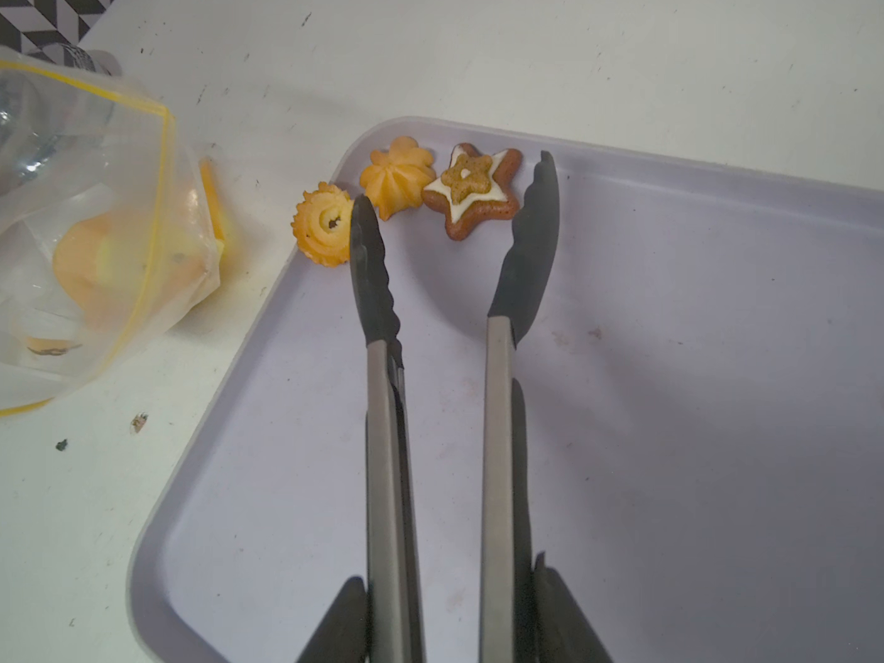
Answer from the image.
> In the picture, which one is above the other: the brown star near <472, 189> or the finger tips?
the brown star near <472, 189>
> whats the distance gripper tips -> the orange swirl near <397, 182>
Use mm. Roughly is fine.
186 mm
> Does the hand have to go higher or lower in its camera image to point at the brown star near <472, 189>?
up
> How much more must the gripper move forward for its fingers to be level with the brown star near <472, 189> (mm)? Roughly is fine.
158 mm
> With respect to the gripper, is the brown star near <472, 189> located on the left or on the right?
right
